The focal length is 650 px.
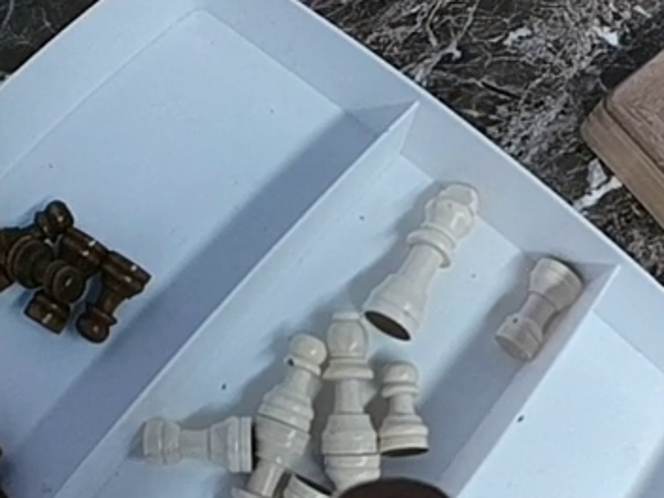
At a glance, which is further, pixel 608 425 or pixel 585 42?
pixel 585 42

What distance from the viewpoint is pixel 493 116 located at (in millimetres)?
239

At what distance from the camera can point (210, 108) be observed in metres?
0.225

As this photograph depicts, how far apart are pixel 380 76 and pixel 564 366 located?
11.2cm

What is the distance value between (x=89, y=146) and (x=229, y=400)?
3.99 inches

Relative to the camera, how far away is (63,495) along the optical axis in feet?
0.517

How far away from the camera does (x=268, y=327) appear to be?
0.200 meters

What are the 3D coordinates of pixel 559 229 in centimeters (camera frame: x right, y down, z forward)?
(7.0, -0.7, 19.3)

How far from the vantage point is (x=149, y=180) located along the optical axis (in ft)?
0.701

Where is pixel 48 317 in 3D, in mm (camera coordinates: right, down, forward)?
(-86, 19, 183)

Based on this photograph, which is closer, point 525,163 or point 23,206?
point 23,206

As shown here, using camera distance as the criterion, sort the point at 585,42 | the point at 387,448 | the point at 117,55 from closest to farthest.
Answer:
the point at 387,448 < the point at 117,55 < the point at 585,42

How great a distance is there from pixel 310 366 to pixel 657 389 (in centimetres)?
12.2

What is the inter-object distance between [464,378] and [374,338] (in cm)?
3.1

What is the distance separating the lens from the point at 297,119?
226 mm

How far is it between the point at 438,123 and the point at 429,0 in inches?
3.45

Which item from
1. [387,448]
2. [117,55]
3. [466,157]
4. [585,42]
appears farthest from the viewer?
[585,42]

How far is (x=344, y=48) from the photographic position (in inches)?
7.89

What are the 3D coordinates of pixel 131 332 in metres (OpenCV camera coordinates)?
(-0.063, 0.025, 0.196)

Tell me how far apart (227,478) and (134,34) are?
15.7cm

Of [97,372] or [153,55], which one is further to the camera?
[153,55]

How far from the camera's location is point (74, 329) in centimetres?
19.4

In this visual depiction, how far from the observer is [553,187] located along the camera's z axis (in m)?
0.231
